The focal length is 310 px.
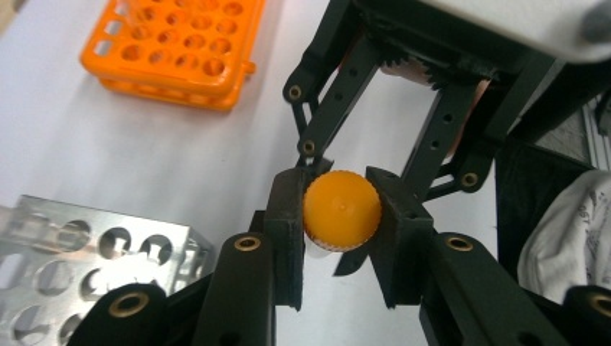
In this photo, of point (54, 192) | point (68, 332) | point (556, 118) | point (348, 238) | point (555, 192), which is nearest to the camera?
point (348, 238)

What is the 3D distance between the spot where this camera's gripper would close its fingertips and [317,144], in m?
0.028

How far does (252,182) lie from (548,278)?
34.2cm

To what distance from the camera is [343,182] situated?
8.7cm

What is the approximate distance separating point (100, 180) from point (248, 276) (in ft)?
0.848

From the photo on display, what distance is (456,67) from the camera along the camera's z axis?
10.1cm

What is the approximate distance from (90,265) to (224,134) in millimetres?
153

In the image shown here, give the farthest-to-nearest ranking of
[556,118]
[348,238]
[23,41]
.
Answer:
[556,118]
[23,41]
[348,238]

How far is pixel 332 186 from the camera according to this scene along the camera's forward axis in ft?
0.281

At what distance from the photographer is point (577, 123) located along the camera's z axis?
3.923 ft

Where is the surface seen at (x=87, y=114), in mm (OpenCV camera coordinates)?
(-199, -53, 283)

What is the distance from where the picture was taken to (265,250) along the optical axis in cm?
7.0

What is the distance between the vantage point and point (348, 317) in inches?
9.64

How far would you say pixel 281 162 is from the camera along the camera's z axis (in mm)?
286

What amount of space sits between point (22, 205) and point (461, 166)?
0.767 feet

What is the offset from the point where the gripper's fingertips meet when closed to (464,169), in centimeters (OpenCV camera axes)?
(5.0, -0.9, 0.2)

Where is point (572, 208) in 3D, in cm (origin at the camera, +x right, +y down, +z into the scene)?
(32.5, 4.3, 37.8)

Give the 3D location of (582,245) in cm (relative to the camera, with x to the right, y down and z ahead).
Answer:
(30.6, 8.0, 34.3)

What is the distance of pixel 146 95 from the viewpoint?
0.279m

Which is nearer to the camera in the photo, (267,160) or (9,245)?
(9,245)

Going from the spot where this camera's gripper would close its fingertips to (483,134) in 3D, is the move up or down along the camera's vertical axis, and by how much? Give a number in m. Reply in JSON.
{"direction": "up", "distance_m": 0.021}

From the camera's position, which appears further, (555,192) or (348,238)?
(555,192)

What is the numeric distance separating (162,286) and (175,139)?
151mm

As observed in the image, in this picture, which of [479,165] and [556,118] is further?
[556,118]

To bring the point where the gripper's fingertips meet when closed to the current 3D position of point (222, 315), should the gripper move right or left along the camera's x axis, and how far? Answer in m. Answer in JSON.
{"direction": "left", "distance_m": 0.024}

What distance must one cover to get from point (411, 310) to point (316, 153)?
186mm

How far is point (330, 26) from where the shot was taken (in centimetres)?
11.6
